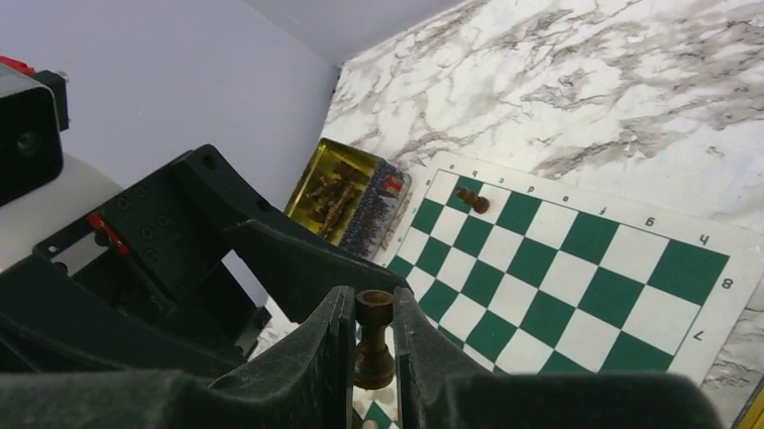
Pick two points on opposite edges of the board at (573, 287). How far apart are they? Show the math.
Actual size ≈ 33.2 cm
Edges: (391, 241), (731, 328)
Size in pixels = √((731 − 391)² + (328 − 241)²) = 351 px
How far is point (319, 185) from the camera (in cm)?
65.0
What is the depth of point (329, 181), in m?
0.64
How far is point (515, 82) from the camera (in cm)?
47.0
